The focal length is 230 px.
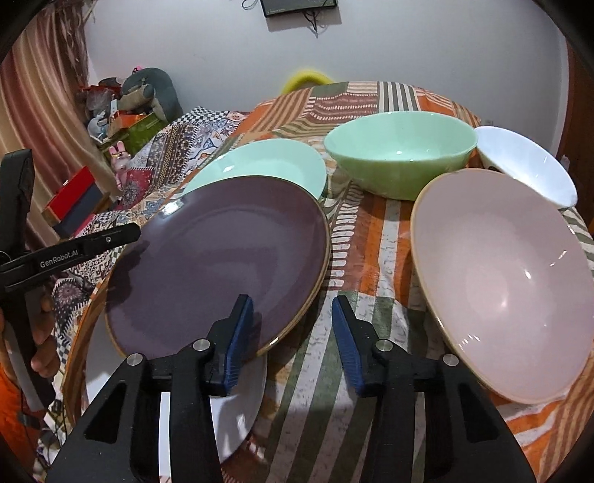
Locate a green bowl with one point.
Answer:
(401, 159)

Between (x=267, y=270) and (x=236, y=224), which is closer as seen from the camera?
(x=267, y=270)

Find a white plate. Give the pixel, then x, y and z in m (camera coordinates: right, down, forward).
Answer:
(237,408), at (-0.032, 0.098, 0.112)

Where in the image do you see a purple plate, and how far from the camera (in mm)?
[223,260], 162 mm

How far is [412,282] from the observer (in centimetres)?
13.0

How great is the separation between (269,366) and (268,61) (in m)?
1.50

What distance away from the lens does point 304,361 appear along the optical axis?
12.1cm

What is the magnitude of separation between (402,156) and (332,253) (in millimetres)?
150

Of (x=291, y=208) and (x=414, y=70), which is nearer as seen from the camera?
(x=291, y=208)

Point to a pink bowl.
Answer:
[512,282]

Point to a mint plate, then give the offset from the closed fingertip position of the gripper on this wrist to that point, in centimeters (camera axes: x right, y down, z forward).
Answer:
[268, 163], offset (-3.0, -14.4, 15.5)

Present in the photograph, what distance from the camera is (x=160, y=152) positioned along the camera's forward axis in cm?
71.8

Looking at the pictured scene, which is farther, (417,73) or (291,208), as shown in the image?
(417,73)

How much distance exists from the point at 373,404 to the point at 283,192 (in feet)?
0.52

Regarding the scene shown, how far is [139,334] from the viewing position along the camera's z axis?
12.3 cm

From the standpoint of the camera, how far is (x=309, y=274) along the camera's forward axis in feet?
0.43

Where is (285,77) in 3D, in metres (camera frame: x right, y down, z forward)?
(-0.033, -1.025, 1.113)

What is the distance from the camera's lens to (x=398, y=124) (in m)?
0.21

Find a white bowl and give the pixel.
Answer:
(526, 163)

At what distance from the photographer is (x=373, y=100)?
46.4cm

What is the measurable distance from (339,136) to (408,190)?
0.10 metres

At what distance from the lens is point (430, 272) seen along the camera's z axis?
0.10 metres

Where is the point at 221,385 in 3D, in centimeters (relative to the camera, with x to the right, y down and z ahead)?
(-2.2, 4.4, 6.1)
